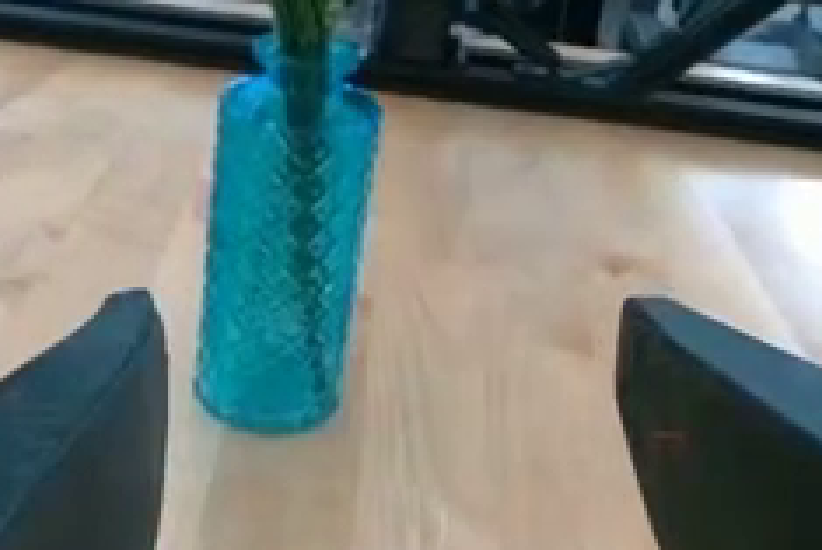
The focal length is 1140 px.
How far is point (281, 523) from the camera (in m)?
0.351
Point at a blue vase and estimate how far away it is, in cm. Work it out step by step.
Position in the image: (288, 246)
Edge pixels: (206, 228), (363, 244)
Size in the image = √((363 - 206)² + (244 - 228)²) = 158 px
Actual size ≈ 5.2 cm
Distance from the camera = focal length · actual size / size in the image = 1140 · 5.2 / 158 = 37.5 cm
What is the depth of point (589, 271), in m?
0.533
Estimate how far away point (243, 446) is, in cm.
38.4
